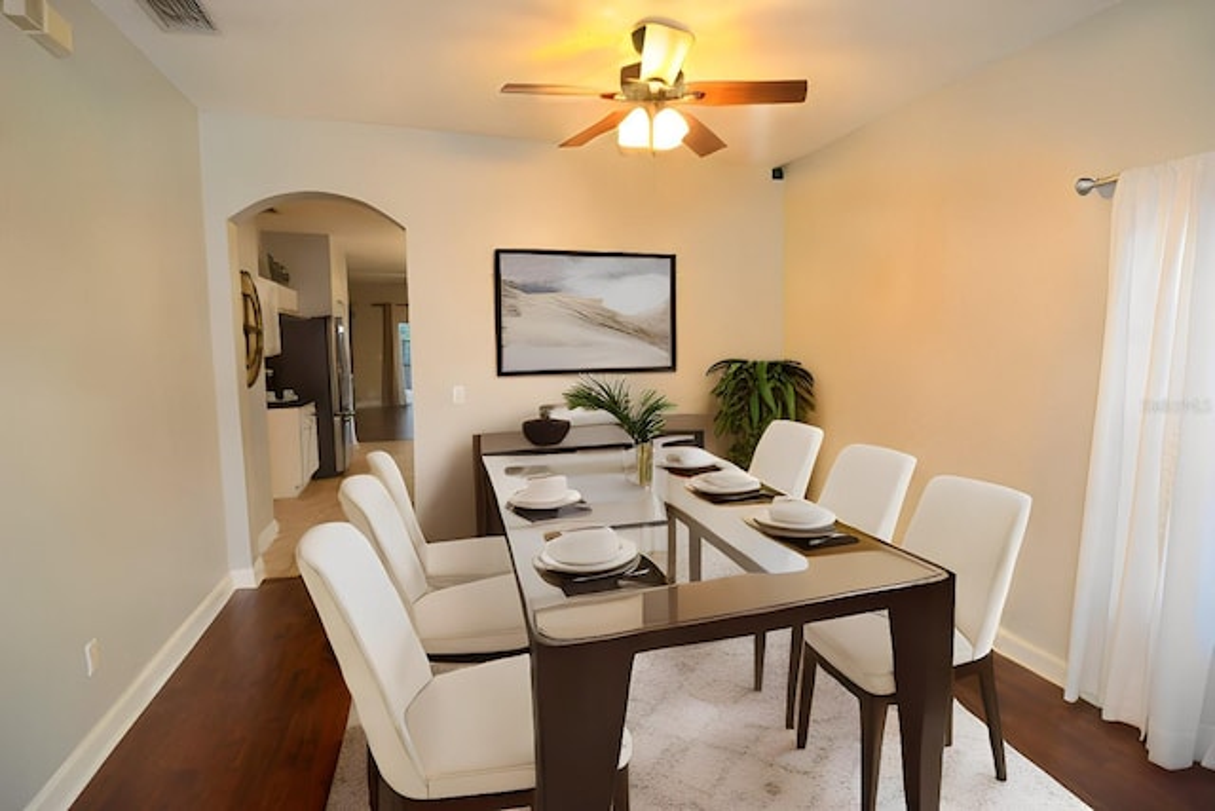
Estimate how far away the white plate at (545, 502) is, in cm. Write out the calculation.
Opposite edges: (507, 503), (582, 497)
Real size ~ 24.5 cm
Size in pixels = sqrt((582 - 507)**2 + (503 - 497)**2) = 75 px
Focal length ~ 630 px
Distance from the camera = focal length * real size / size in pixels = 630 * 24.5 / 75 = 205.8 cm
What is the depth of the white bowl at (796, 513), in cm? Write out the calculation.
Opposite edges: (766, 510), (836, 517)
Real size ~ 20.6 cm
Size in pixels = sqrt((836 - 766)**2 + (517 - 510)**2) = 70 px
Distance from the camera = focal length * real size / size in pixels = 630 * 20.6 / 70 = 185.4 cm
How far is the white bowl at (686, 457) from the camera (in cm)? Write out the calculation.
Opposite edges: (663, 457), (717, 458)
Real size ~ 23.0 cm
Size in pixels = sqrt((717 - 663)**2 + (458 - 457)**2) = 54 px
Distance from the camera = focal length * real size / size in pixels = 630 * 23.0 / 54 = 268.3 cm
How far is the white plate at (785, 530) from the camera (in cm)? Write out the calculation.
Opposite edges: (749, 524), (836, 528)
Real size ~ 24.9 cm
Size in pixels = sqrt((836 - 749)**2 + (528 - 524)**2) = 87 px
Distance from the camera = focal length * real size / size in pixels = 630 * 24.9 / 87 = 180.3 cm
